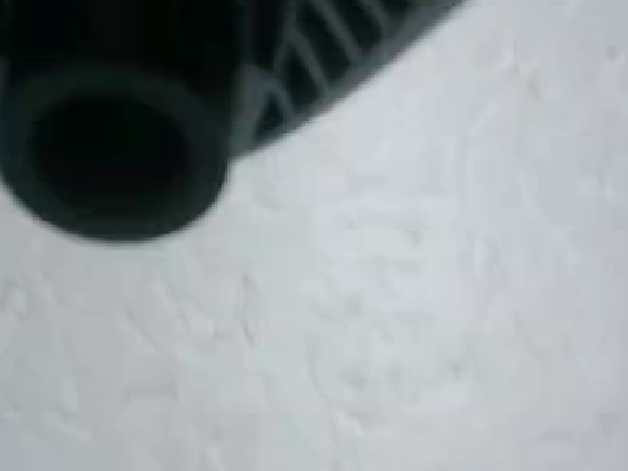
how far away is the spot at pixel (592, 42) from the camera in this shot
(in inches) Digits only. Answer: 10.0
Need depth of the spot at pixel (550, 276) from the camera. (in inches) Digits only. Answer: 10.4
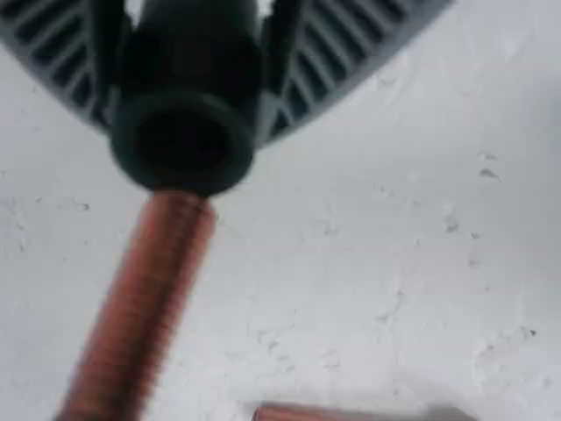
how far away is the spot at pixel (384, 137) from the camera in this shot
(in inches) Digits only. Answer: 10.0
Need depth of the spot at pixel (382, 134) from the camera. (in inches) Digits only. Answer: 10.0
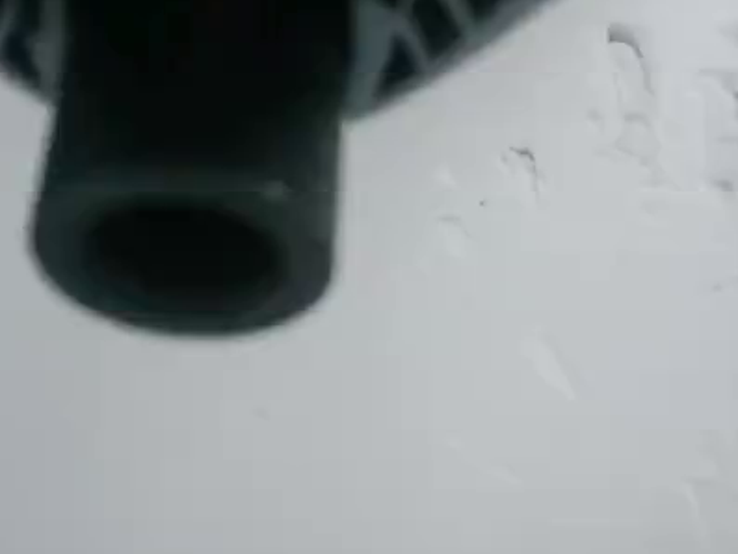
how far away is the spot at pixel (720, 398) from the camera in this shot
(in inches) Digits only. Answer: 9.2
Need depth of the spot at pixel (41, 532) from the camera. (in inches) Digits only. Answer: 9.7
